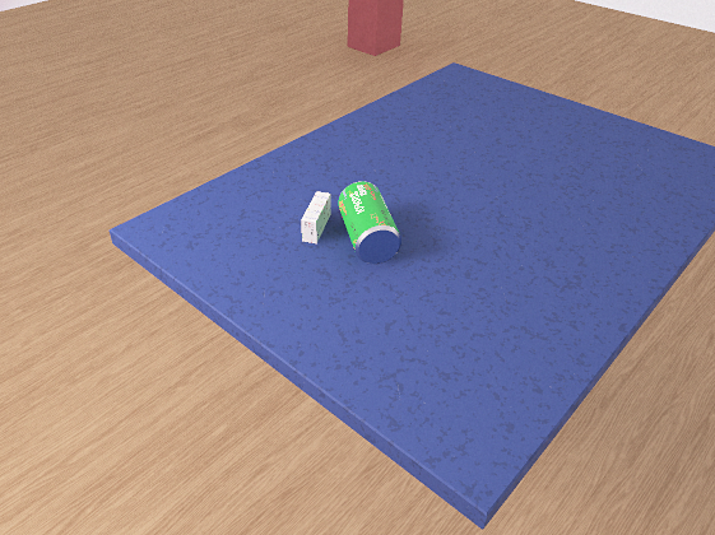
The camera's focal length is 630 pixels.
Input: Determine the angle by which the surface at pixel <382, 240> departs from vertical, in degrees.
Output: 0
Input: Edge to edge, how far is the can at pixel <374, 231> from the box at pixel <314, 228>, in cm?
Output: 1.5
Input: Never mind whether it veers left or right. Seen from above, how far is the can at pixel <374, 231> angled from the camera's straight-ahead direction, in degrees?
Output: 15
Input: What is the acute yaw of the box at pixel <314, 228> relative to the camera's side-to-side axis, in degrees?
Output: 76
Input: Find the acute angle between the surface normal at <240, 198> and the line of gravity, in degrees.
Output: 0
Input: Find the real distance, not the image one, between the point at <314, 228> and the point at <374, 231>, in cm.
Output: 10.2
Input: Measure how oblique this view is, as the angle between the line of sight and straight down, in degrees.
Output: 50
